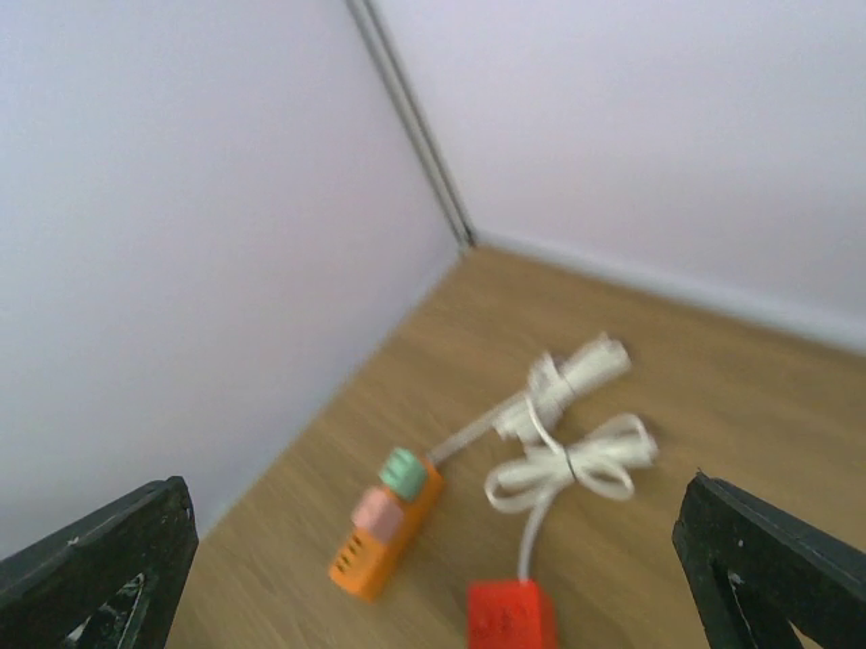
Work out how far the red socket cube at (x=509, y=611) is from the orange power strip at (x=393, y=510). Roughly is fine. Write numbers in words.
Eighteen centimetres.
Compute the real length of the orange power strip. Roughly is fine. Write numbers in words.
Sixteen centimetres.
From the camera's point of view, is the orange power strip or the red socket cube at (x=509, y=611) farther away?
The orange power strip.
